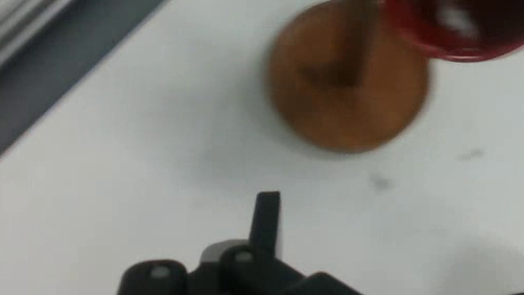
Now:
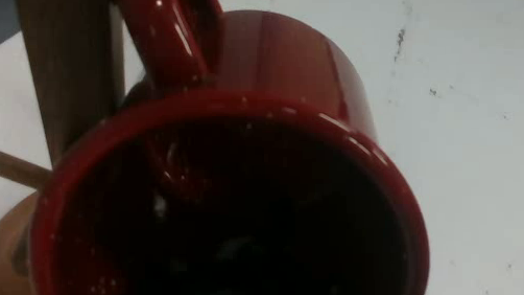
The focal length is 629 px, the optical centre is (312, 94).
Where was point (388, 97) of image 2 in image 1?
out of view
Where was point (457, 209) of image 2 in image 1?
out of view
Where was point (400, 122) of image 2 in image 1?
out of view
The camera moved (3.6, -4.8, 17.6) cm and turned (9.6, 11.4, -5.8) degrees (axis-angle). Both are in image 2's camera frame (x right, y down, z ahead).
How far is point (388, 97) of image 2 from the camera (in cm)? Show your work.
In image 1: out of view, so can't triangulate
Depth ≈ 52.3 cm
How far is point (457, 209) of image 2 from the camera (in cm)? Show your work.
In image 1: out of view, so can't triangulate
Depth ≈ 47.4 cm
